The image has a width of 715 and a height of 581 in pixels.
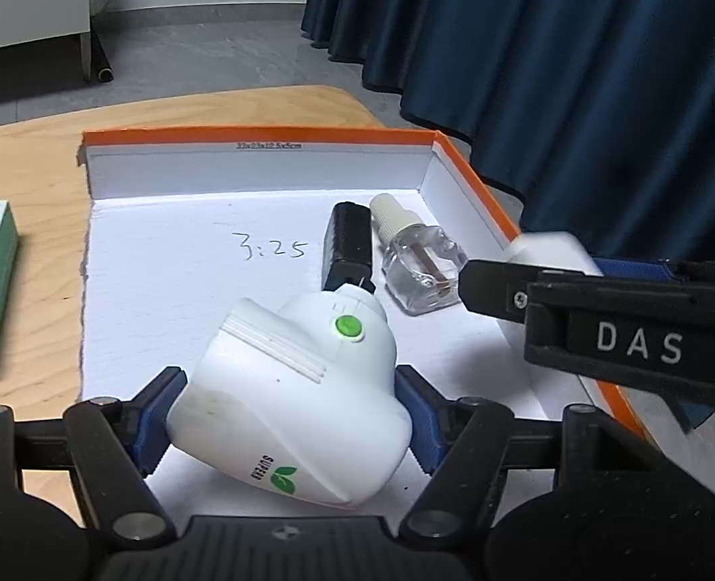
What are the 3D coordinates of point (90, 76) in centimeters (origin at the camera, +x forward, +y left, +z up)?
(105.2, 66.2, 54.2)

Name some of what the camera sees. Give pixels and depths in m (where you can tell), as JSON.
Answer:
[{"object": "orange-edged tray", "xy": [264, 134], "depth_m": 0.273}, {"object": "white plug-in vaporizer", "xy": [291, 395]}]

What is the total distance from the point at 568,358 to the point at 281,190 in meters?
0.232

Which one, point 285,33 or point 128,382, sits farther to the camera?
point 285,33

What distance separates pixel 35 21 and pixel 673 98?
1279mm

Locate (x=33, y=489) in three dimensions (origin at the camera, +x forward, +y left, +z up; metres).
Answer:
(0.157, 0.125, -0.082)

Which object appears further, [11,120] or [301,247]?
[11,120]

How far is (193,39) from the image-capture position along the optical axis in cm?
135.2

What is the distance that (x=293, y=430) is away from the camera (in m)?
0.111

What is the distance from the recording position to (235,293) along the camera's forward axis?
247mm

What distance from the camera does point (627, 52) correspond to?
0.737 meters

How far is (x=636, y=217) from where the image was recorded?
884mm

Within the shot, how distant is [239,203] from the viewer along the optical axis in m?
0.291

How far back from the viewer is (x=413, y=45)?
1225 mm

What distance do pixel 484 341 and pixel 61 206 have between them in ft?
0.839

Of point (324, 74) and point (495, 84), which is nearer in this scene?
point (495, 84)

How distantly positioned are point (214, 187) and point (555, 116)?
0.876 metres

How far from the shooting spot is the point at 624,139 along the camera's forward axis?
838 millimetres
